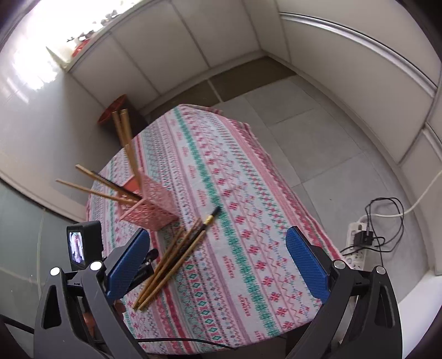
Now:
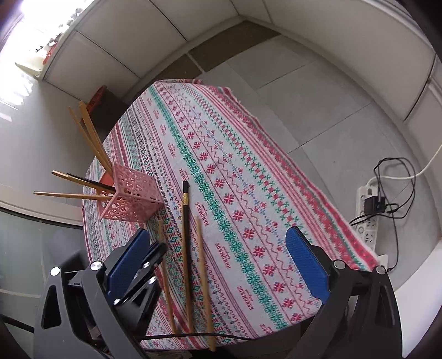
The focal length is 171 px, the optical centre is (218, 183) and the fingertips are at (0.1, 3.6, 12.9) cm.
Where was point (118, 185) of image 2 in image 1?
[145, 193]
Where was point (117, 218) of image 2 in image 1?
[134, 222]
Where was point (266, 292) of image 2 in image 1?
[263, 300]
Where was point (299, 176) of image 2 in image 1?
[299, 207]
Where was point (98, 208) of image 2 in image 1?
[118, 209]
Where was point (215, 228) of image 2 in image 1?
[224, 242]
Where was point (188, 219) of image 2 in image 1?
[200, 233]
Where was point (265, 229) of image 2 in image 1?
[267, 246]
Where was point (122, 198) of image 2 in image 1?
[145, 205]
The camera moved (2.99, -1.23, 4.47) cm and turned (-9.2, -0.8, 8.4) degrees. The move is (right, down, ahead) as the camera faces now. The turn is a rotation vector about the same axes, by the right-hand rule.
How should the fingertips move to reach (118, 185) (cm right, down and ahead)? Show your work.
In image 1: (145, 193)
Lens distortion: too large to triangulate
Depth: about 21.6 cm
Right of the camera: about -14.3 cm
Down from the camera: about 0.3 cm
Offset = (right, down, depth) - fingertips = (-14.3, 0.3, 21.6) - (0.1, 3.6, 12.9) = (-14.4, -3.3, 8.7) cm
Between the fingers? no
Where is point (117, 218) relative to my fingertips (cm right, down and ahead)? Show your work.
In image 1: (134, 222)
Lens distortion: too large to triangulate
Depth: about 24.6 cm
Right of the camera: about -16.9 cm
Down from the camera: about 6.0 cm
Offset = (right, down, depth) - fingertips = (-16.9, 6.0, 24.6) - (0.1, 3.6, 12.9) = (-17.0, 2.4, 11.7) cm
Between the fingers? no
